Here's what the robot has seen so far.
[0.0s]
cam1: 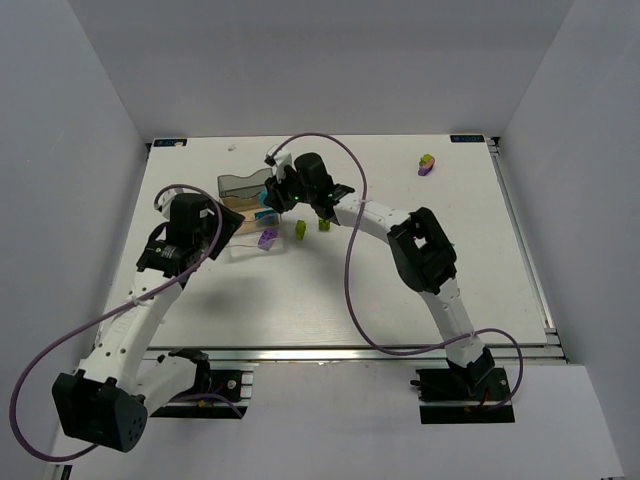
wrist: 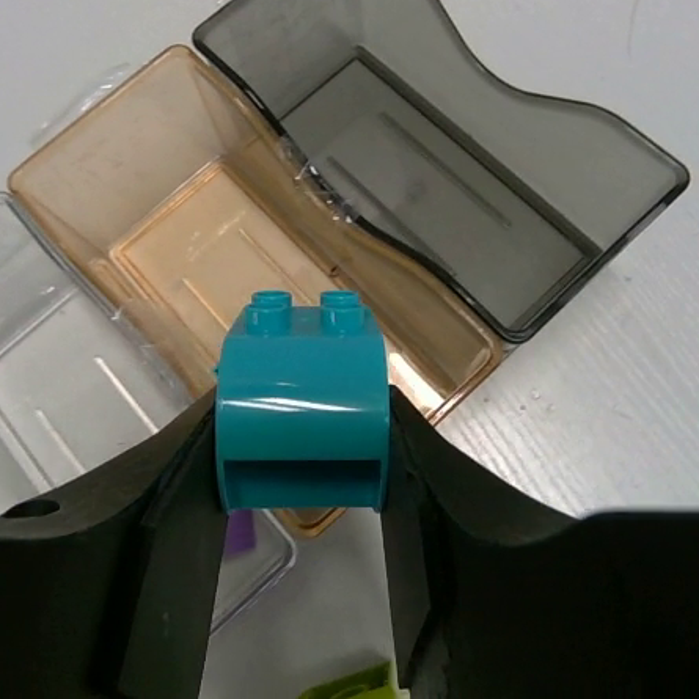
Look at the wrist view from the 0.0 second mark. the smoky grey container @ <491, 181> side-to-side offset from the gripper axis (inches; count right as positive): 3
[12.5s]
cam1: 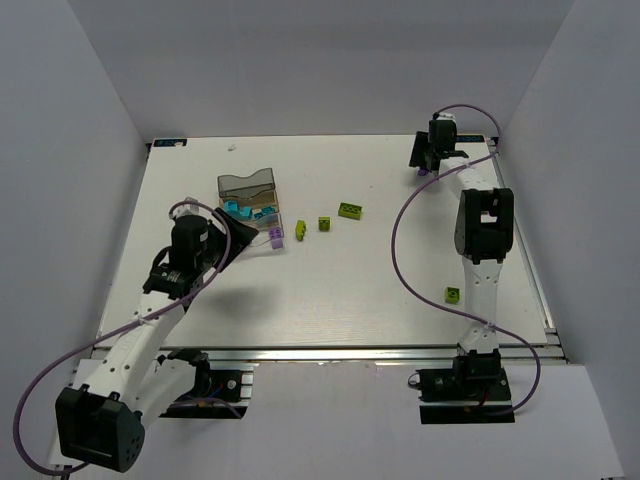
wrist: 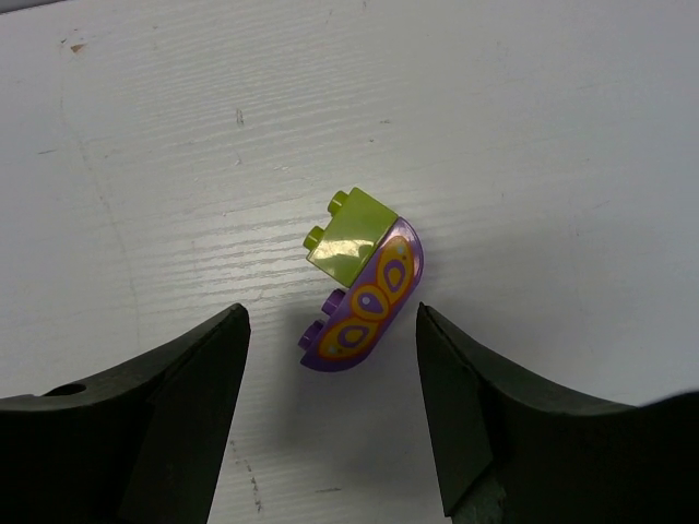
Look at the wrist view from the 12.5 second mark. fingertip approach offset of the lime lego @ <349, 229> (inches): 1
